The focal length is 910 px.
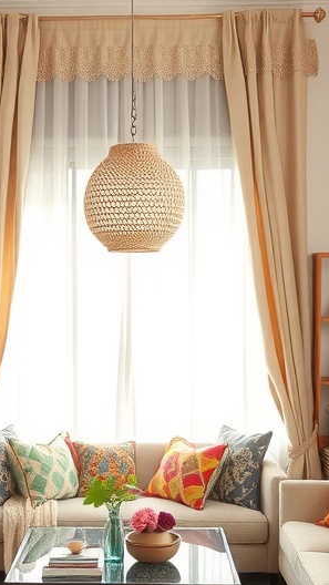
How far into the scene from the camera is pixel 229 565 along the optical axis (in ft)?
12.6

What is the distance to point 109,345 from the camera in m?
5.46

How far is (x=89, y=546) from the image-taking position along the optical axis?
13.4 ft

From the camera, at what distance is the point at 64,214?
545 centimetres

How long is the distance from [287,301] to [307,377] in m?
0.46

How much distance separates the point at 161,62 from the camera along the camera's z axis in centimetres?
543

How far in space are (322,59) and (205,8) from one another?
29.9 inches

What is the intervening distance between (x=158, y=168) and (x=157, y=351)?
173 centimetres

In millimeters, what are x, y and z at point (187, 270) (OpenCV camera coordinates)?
(137, -127, 5458)

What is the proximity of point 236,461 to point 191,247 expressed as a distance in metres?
1.31

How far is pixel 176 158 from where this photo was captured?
5.50 meters

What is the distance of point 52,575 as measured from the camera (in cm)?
370

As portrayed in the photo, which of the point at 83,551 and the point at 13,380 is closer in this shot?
the point at 83,551

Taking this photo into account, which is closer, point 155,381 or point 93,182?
point 93,182

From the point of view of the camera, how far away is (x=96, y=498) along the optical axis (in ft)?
12.5

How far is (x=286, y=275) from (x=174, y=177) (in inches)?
59.0

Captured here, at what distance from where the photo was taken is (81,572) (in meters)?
3.73

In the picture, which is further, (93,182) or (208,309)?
(208,309)

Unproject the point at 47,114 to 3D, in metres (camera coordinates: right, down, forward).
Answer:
(-0.71, -1.07, 5.49)

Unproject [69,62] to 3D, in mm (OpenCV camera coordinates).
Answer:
(-564, -1355, 5418)

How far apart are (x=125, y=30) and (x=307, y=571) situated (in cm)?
327
